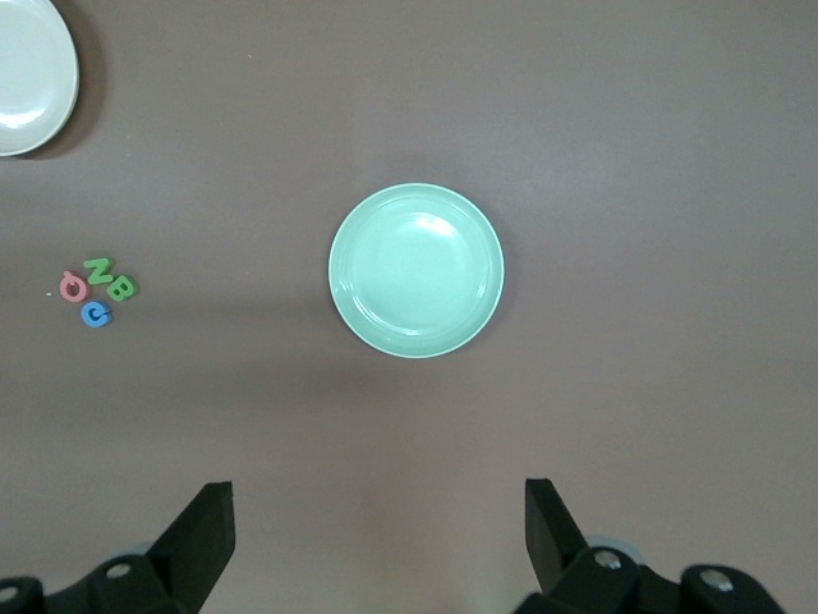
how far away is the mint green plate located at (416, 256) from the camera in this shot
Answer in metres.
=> 0.578 m
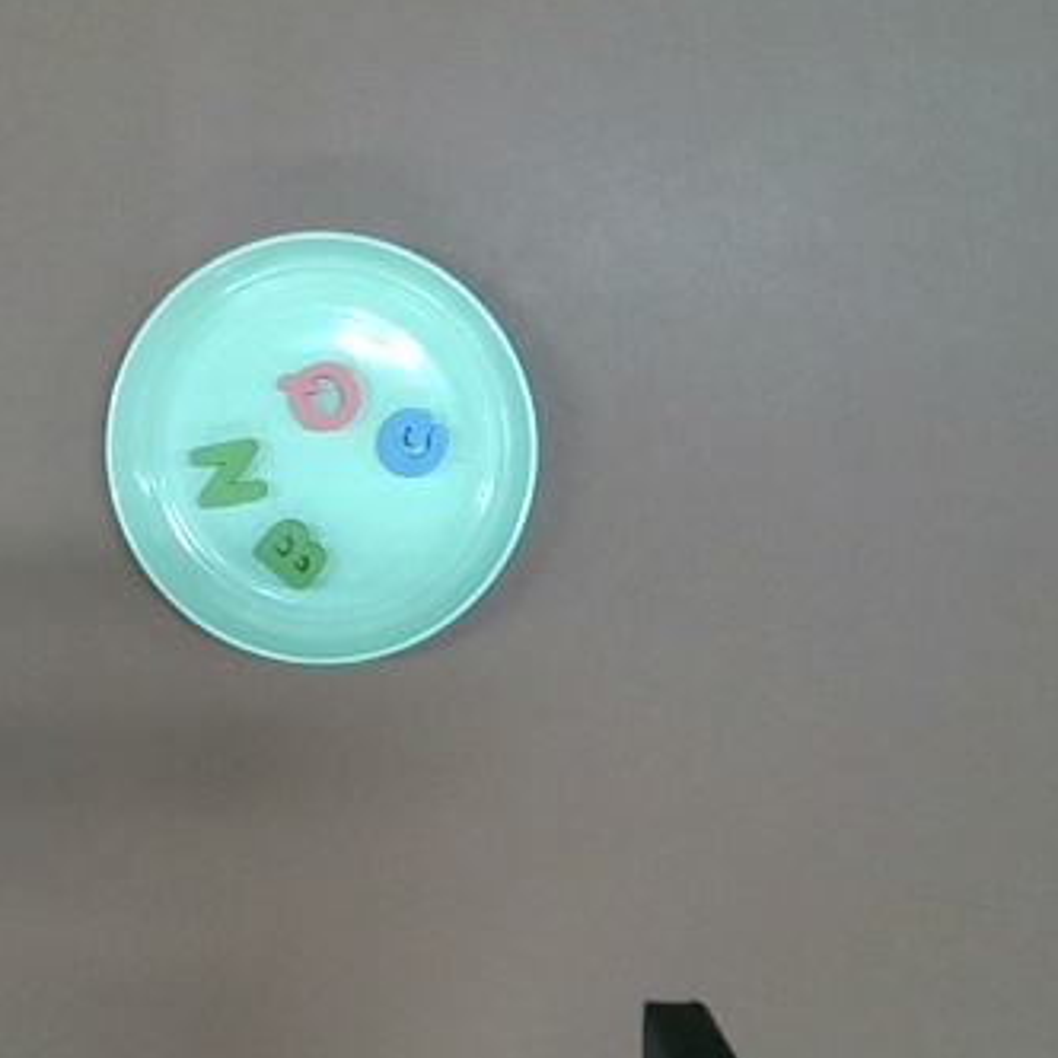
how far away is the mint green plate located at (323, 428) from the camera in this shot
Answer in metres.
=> 0.585 m
